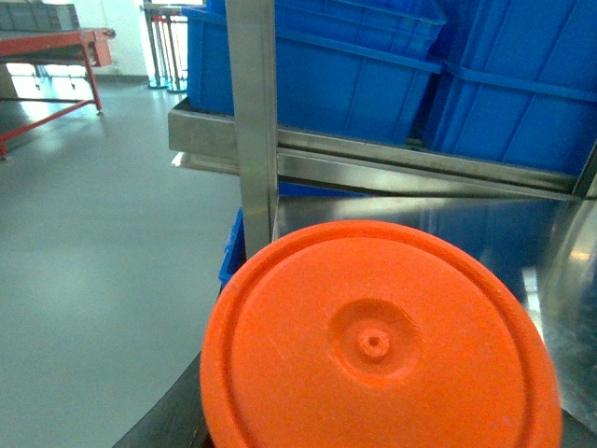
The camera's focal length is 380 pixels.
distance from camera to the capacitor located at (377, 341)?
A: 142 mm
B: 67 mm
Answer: B
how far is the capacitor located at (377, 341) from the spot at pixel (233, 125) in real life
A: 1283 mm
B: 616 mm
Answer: B
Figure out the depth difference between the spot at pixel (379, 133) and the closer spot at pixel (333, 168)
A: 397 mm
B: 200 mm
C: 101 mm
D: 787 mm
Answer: C
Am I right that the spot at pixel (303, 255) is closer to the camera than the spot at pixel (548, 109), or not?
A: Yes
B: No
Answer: A
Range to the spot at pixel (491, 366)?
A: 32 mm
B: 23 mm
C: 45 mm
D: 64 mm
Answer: D
